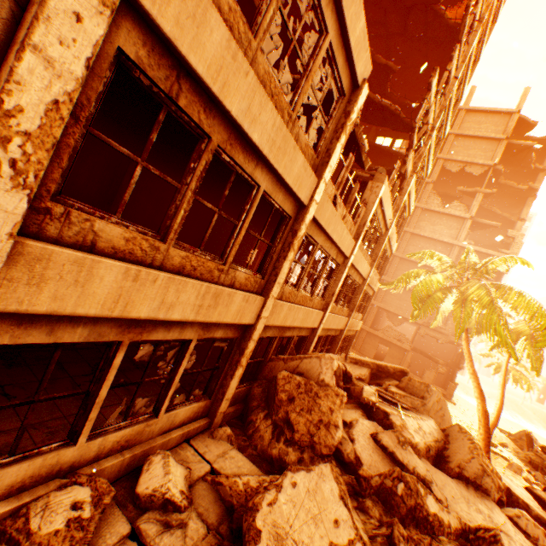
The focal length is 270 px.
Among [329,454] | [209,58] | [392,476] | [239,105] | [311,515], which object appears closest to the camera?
[209,58]

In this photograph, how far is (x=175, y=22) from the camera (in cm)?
270

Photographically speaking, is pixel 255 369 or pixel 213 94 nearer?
pixel 213 94

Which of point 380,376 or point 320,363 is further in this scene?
point 380,376

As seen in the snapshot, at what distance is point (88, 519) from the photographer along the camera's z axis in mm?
3469

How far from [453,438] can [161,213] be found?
535 inches

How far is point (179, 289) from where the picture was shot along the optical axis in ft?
13.3

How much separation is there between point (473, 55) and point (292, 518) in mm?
26239

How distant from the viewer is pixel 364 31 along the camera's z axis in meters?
5.61

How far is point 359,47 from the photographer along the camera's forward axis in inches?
224

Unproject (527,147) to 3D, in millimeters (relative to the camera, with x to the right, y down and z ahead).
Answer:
(26935, -13310, 28875)

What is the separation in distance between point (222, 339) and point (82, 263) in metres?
3.47

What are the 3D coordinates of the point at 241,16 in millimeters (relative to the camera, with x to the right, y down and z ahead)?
(-398, -3186, 3393)

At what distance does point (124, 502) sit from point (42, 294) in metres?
3.58

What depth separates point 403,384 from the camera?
34.5ft

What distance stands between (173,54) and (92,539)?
5926mm

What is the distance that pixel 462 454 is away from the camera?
7883 mm

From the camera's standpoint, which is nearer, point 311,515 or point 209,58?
point 209,58

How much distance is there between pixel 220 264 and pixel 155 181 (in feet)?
27.6

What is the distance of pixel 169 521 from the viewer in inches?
158

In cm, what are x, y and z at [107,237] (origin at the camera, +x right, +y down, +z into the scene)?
(-185, -40, 305)

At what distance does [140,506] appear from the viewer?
4.12m

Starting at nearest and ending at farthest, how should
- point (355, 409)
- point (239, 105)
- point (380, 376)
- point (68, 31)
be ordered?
point (68, 31) < point (239, 105) < point (355, 409) < point (380, 376)
